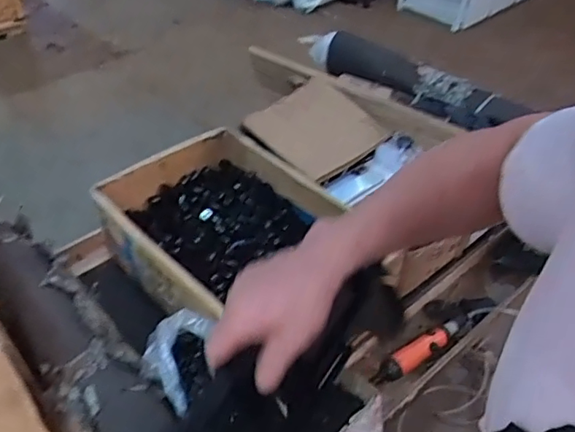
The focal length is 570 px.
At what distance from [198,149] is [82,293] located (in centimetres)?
44.4

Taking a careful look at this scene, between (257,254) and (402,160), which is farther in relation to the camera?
(402,160)

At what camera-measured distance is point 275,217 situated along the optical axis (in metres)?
1.220

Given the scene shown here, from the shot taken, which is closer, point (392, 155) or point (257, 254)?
point (257, 254)

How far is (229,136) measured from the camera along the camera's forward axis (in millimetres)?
1263

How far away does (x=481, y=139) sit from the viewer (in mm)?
528

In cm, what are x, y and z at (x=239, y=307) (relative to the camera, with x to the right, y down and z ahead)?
(-4.4, 8.4, 52.6)

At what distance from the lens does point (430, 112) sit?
1.274 meters

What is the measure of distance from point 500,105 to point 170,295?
84.0 centimetres

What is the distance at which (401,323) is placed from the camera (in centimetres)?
117.7

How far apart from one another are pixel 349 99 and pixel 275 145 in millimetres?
221

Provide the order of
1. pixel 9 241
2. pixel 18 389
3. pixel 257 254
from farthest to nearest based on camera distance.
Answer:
pixel 257 254
pixel 9 241
pixel 18 389

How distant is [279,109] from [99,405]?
0.802 metres

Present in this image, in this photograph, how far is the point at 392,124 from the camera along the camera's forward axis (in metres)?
1.339

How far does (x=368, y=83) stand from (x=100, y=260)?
789 millimetres

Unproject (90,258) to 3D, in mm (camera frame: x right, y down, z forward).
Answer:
(-432, 93, 1250)

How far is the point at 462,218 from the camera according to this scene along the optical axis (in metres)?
0.528

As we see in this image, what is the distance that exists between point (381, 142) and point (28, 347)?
0.868 meters

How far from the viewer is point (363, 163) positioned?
52.38 inches

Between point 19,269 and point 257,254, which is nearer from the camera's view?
point 19,269

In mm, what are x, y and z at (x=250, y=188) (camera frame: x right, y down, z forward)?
(-80, -59, 1239)

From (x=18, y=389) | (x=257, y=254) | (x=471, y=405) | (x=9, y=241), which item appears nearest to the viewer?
(x=18, y=389)

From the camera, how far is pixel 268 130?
1345 mm
